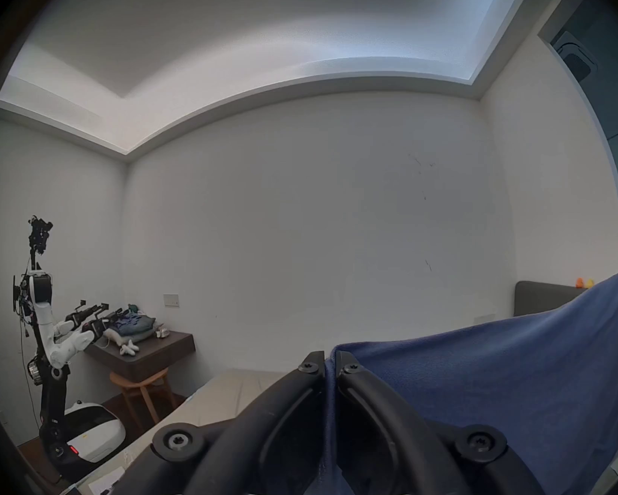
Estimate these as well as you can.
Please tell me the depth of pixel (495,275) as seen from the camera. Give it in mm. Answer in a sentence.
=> The camera is 975 mm from pixel (495,275).
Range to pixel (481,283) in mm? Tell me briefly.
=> Maybe 995 mm.
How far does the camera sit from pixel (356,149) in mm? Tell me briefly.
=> Somewhere near 1198 mm.
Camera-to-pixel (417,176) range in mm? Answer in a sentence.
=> Pixel (417,176) sits about 1118 mm away.
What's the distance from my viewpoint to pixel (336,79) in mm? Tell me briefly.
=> Somewhere near 1125 mm.
